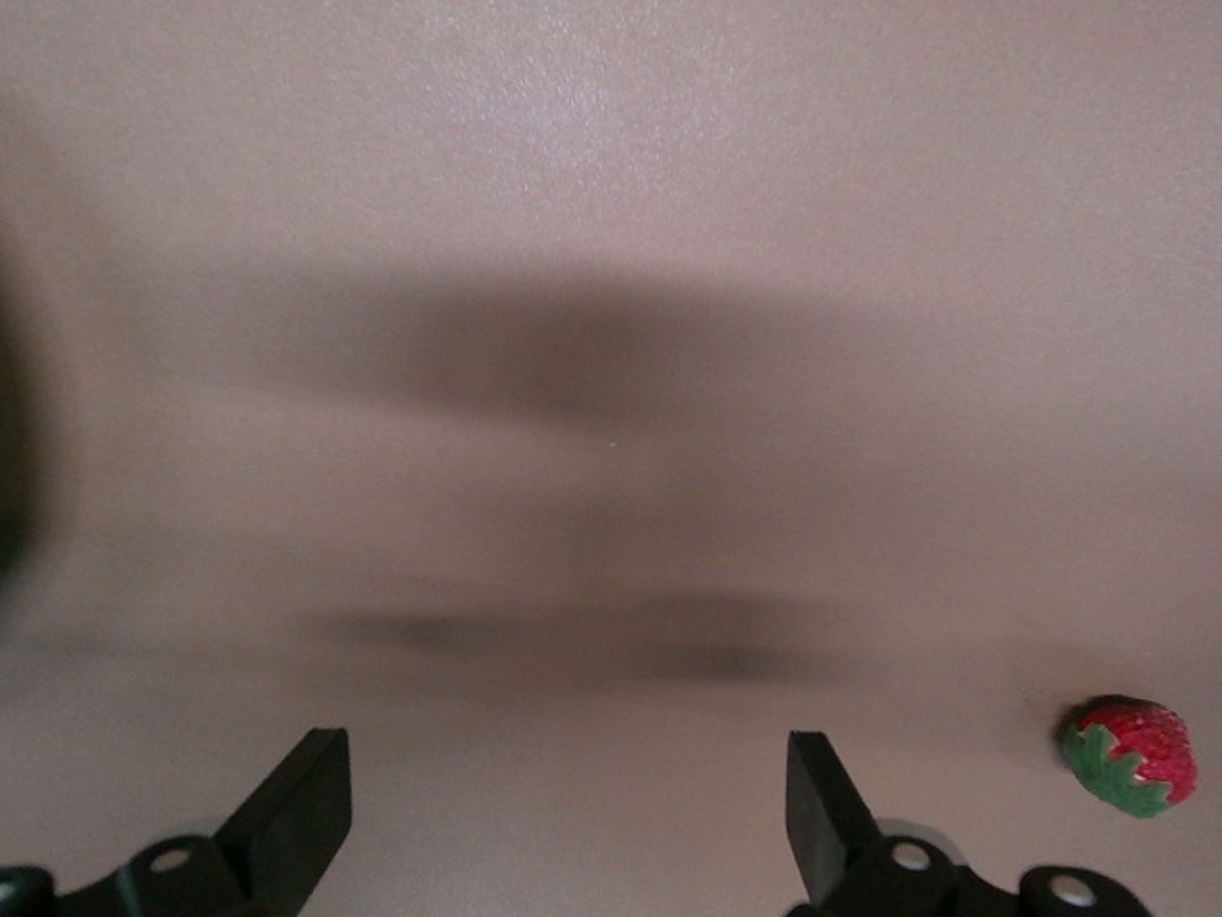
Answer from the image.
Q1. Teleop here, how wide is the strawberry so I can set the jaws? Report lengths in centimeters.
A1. Best guess: 3.2 cm.

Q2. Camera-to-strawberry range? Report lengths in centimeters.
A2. Looks like 21.5 cm.

